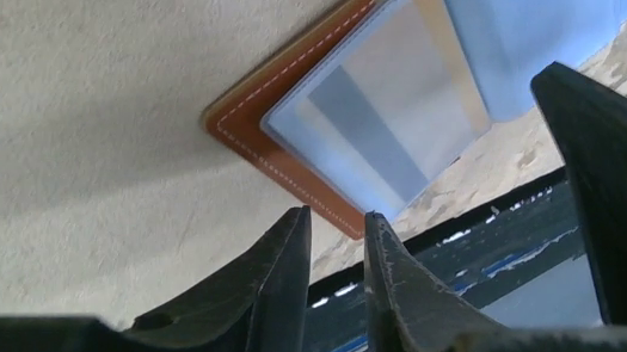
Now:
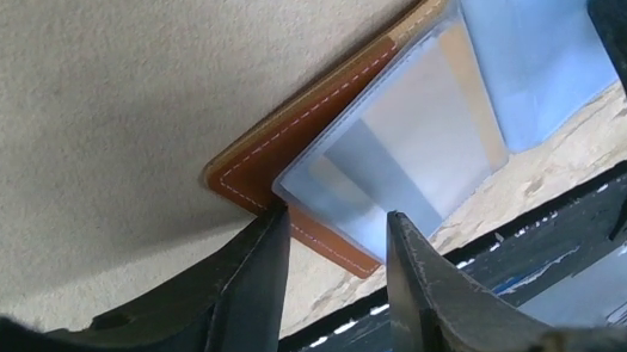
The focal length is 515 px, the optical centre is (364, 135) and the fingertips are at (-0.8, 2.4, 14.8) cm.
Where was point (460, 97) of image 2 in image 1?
[437, 55]
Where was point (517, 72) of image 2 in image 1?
[492, 37]
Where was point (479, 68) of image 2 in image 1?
[454, 28]
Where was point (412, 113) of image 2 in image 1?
[397, 67]
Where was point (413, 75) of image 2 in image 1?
[390, 28]
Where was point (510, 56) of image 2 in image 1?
[483, 20]
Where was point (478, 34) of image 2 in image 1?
out of view
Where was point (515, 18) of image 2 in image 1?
out of view
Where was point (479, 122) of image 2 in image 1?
[458, 83]
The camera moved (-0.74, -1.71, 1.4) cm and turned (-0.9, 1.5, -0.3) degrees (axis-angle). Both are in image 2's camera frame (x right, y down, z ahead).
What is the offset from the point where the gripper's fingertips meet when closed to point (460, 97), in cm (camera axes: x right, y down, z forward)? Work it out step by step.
In image 1: (437, 55)
Lens distortion: small
Without the rotation = (437, 55) rotated by (0.9, -1.5, 0.3) degrees = (424, 47)
Parallax in y = 47 − 97 = -50 px
Pixels from centre = 47 − 135 = -88 px
Depth = (focal length × move down − pixels from centre × move ahead) ÷ parallax = (515 × (-1.71) − (-88) × 1.4) ÷ (-50) = (-880.65 − (-123.2)) ÷ (-50) = -757.45 ÷ (-50) = 15.1 cm
Right of the camera = (x − centre x) × depth ÷ focal length = (460 − 364) × 15.1 ÷ 515 = 2.8 cm
Down from the camera = (y − centre y) × depth ÷ focal length = (97 − 135) × 15.1 ÷ 515 = -1.1 cm
From the fingertips = (right, down, depth) − fingertips = (2.8, -1.1, 15.1) − (-0.8, 2.4, 14.8) = (3.6, -3.5, 0.3) cm
Is that point where the fingertips would close? no
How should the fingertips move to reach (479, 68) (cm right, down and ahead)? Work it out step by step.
In image 1: (454, 28)
Lens distortion: small
Without the rotation = (454, 28) rotated by (0.9, -1.5, 0.3) degrees = (441, 20)
Parallax in y = 20 − 68 = -48 px
Pixels from centre = 20 − 135 = -115 px
Depth = (focal length × move down − pixels from centre × move ahead) ÷ parallax = (515 × (-1.71) − (-115) × 1.4) ÷ (-48) = (-880.65 − (-161)) ÷ (-48) = -719.65 ÷ (-48) = 15.0 cm
Right of the camera = (x − centre x) × depth ÷ focal length = (479 − 364) × 15.0 ÷ 515 = 3.3 cm
Down from the camera = (y − centre y) × depth ÷ focal length = (68 − 135) × 15.0 ÷ 515 = -2.0 cm
From the fingertips = (right, down, depth) − fingertips = (3.3, -2.0, 15.0) − (-0.8, 2.4, 14.8) = (4.1, -4.4, 0.2) cm
Is that point where the fingertips would close? no
